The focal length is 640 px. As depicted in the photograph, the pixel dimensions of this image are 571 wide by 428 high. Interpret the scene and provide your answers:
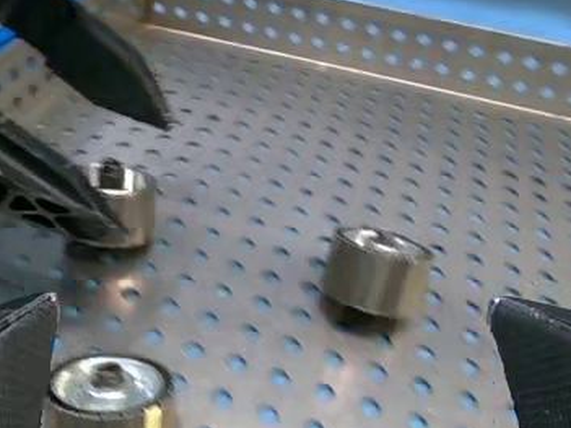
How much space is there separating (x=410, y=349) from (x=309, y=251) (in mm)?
58

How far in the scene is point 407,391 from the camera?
21.9 cm

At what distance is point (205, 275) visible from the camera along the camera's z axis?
0.244 metres

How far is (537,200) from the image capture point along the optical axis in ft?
1.080

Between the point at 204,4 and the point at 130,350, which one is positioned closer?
the point at 130,350

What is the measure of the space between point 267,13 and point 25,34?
20.2cm

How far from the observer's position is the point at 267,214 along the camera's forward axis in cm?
28.2

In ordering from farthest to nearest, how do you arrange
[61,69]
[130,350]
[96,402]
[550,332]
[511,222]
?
[511,222]
[61,69]
[130,350]
[96,402]
[550,332]

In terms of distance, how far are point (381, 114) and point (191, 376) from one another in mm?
217

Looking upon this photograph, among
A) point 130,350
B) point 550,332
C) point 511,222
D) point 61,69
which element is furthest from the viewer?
point 511,222

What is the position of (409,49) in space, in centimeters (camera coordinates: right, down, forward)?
(7.4, -9.9, 41.2)

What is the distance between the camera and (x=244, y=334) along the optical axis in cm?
22.6

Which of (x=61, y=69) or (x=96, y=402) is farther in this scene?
(x=61, y=69)

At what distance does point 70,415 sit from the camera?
16.1 centimetres

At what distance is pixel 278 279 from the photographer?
25.2 cm

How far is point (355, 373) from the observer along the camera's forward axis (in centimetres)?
22.0

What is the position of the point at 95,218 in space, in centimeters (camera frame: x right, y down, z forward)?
(-6.7, 0.2, 22.2)

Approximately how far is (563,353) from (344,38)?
1.147ft

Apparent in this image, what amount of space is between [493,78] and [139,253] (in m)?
0.262

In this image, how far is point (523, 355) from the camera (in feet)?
0.325

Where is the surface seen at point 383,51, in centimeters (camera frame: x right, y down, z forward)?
(5.9, -9.9, 41.3)

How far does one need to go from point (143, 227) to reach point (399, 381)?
11.0 cm

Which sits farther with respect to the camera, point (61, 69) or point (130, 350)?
point (61, 69)
